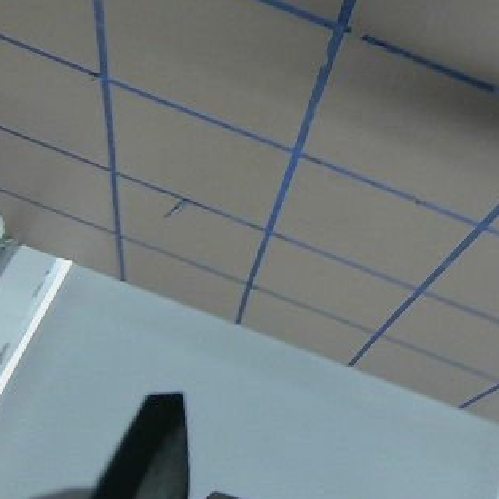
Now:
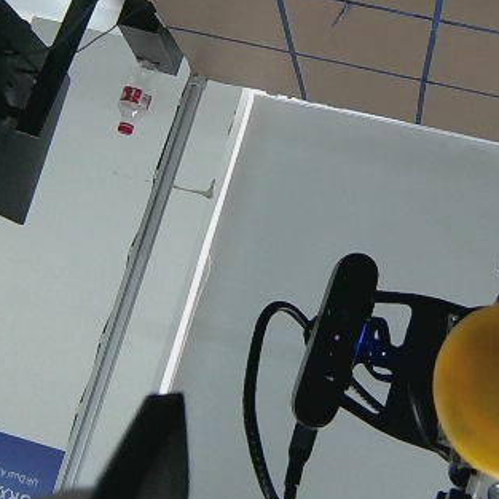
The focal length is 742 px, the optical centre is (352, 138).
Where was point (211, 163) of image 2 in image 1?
[8, 325]
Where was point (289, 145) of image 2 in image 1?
[101, 316]
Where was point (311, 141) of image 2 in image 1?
[126, 315]
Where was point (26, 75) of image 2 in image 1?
out of view
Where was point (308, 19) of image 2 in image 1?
[140, 207]
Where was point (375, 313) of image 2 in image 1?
out of view
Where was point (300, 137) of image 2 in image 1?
[115, 309]
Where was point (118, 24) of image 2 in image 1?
out of view
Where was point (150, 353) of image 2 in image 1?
out of view
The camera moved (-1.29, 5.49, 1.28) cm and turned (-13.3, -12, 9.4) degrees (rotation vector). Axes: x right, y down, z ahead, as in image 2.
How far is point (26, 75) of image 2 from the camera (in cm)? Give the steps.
In image 1: out of view, so can't triangulate
Depth ≈ 130.8 cm
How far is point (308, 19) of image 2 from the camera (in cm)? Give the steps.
In image 1: (140, 207)
Lens distortion: small
Without the rotation = (140, 207) rotated by (13.3, 12, -9.4) degrees = (300, 55)
Shift in y = 55 − 19 = 36 px
Pixels from centre = 55 − 138 = -83 px
Depth = (focal length × move down − pixels from centre × move ahead) ÷ shift = (742 × 5.49 − (-83) × 1.28) ÷ 36 = (4073.58 − (-106.24)) ÷ 36 = 4179.82 ÷ 36 = 116.1 cm
